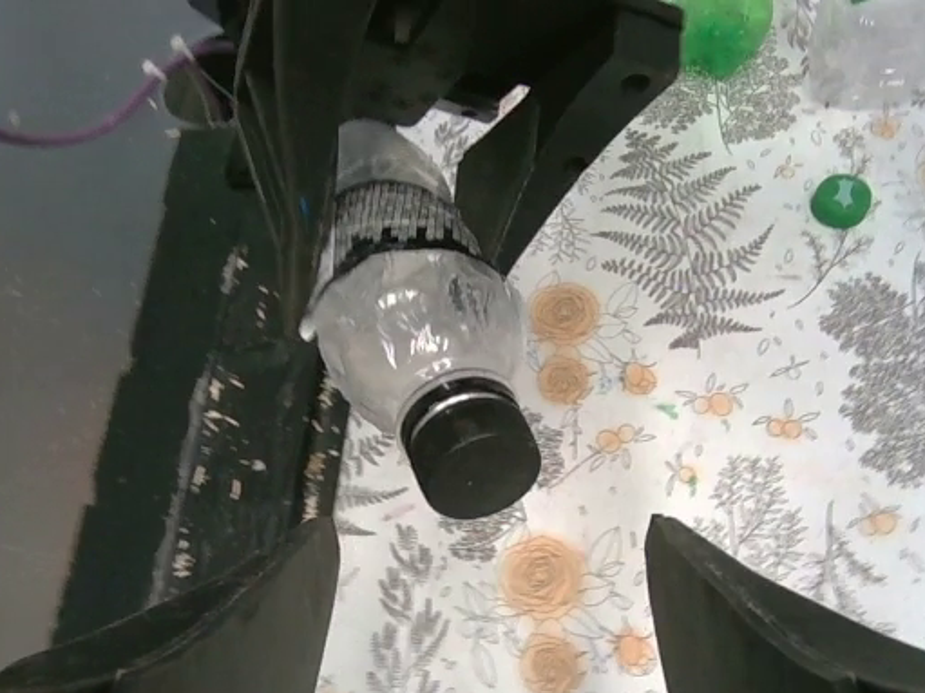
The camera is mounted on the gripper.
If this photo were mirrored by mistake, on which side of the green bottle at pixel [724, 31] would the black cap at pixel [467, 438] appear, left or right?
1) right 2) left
1) right
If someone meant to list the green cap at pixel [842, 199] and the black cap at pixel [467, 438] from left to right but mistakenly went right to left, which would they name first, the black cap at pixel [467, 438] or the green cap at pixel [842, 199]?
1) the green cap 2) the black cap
1) the green cap
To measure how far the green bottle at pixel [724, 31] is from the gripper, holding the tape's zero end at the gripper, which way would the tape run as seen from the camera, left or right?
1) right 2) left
1) right
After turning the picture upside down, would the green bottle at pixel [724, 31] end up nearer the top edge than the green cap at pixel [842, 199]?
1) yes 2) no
2) no
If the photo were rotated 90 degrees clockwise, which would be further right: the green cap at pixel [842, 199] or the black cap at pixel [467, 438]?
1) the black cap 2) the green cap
2) the green cap
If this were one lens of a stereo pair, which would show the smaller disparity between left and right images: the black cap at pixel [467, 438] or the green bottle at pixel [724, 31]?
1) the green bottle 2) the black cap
1) the green bottle
